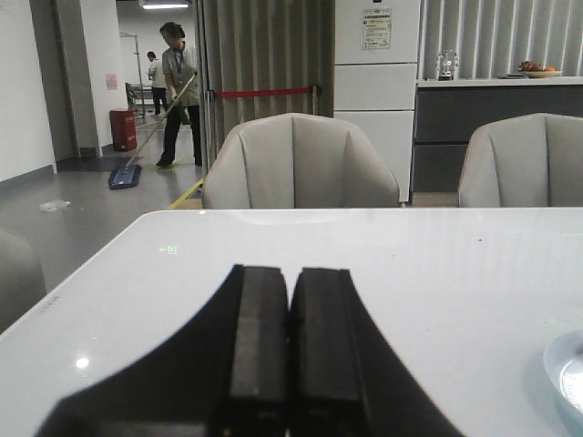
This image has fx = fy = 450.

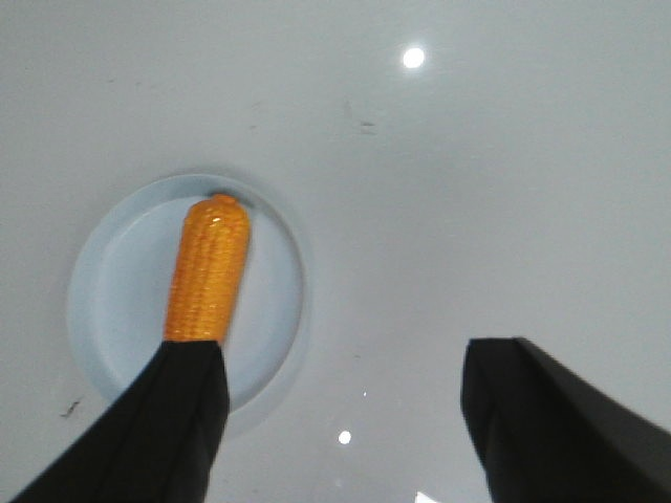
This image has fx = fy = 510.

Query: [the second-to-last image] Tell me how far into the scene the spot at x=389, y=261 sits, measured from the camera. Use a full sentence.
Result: The spot at x=389, y=261 has a depth from the camera of 26.2 inches.
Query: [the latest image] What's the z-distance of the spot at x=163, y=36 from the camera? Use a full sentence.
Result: The camera sees the spot at x=163, y=36 at a depth of 17.0 inches.
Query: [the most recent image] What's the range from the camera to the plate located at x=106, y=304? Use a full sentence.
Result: The depth at the plate located at x=106, y=304 is 15.7 inches.
